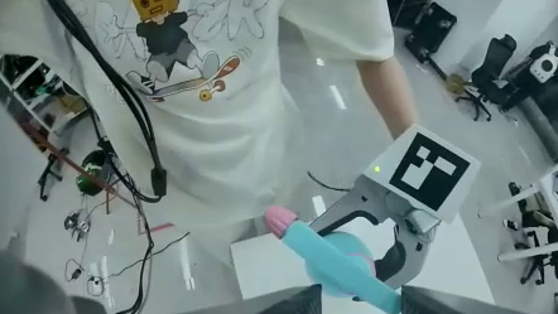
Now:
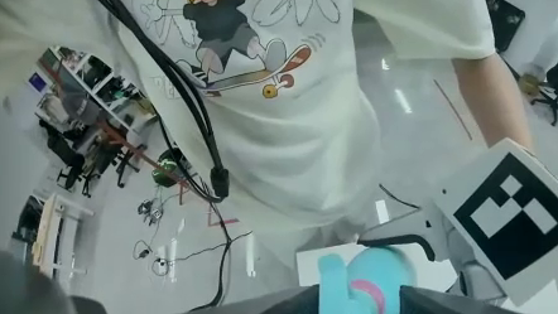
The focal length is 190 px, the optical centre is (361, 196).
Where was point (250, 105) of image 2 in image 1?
[189, 108]
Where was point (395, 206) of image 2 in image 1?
[328, 193]
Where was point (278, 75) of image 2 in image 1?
[212, 81]
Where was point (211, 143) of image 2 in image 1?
[152, 145]
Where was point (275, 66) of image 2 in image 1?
[210, 74]
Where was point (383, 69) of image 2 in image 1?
[318, 66]
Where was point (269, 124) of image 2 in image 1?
[205, 124]
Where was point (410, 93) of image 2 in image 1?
[343, 89]
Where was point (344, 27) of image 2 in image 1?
[267, 41]
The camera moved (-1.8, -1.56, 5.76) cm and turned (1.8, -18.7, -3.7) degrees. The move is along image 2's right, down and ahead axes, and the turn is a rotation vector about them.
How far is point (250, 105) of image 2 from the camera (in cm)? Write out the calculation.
In image 1: (189, 108)
Lens distortion: too large to triangulate
Depth: about 17.0 cm
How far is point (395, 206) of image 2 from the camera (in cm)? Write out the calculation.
In image 1: (328, 193)
Lens distortion: small
Without the rotation = (328, 193) rotated by (-1.8, 18.7, 3.7) degrees = (391, 199)
Disparity in y = 199 - 206 = -7 px, too small to triangulate
Depth: about 143.3 cm
